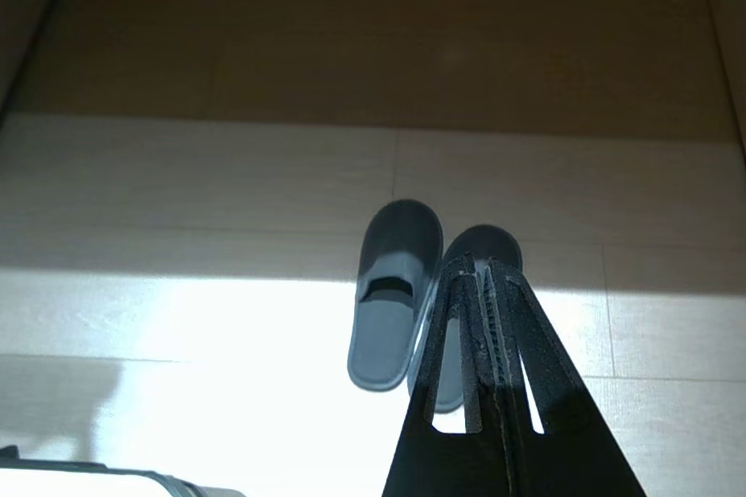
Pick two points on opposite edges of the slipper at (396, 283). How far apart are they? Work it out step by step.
Actual size ≈ 26.8 cm
Edges: (381, 390), (408, 199)
Size in the image = √((408 - 381)² + (390 - 199)²) = 193 px
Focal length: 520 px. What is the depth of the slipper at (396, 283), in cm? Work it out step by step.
Depth = focal length × actual size / size in the image = 520 × 26.8 / 193 = 72.2 cm
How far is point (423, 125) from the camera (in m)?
0.828
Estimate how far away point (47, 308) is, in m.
0.697
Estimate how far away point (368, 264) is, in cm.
70.9
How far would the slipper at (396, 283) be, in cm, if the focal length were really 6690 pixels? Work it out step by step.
Depth = focal length × actual size / size in the image = 6690 × 26.8 / 193 = 929.0 cm
